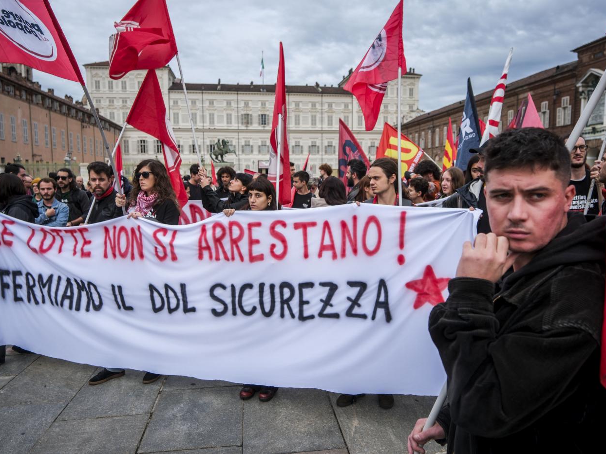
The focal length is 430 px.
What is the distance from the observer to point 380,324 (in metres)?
2.88

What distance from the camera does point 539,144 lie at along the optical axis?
3.70 feet

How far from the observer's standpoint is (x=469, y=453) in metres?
1.20

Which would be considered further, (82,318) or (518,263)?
(82,318)

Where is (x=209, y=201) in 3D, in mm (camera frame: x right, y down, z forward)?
(-1382, -374, 6418)

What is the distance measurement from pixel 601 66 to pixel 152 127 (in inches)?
1281

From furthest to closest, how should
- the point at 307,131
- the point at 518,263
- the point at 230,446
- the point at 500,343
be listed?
1. the point at 307,131
2. the point at 230,446
3. the point at 518,263
4. the point at 500,343

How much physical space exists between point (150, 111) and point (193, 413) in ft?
10.4

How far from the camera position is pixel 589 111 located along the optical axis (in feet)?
4.98

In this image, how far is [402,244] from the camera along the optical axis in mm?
2871

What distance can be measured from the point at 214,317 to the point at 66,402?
1.23 meters

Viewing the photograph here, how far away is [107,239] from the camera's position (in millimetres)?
3614

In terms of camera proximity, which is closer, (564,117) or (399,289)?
(399,289)

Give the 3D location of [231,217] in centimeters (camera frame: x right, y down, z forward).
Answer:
(-54, -7, 325)

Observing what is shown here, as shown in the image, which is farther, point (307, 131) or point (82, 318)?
point (307, 131)

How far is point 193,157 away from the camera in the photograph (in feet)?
259

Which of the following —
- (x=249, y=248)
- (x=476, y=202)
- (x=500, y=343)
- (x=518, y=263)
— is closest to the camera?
(x=500, y=343)

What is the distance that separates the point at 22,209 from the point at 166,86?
7467 cm

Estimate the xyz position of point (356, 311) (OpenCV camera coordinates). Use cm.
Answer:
(36, 57, 293)

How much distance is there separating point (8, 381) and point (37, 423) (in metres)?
0.91

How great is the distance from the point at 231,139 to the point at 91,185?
248ft

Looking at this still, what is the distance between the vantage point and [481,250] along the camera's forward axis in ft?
3.69

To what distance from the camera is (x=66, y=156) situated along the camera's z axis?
25587 mm
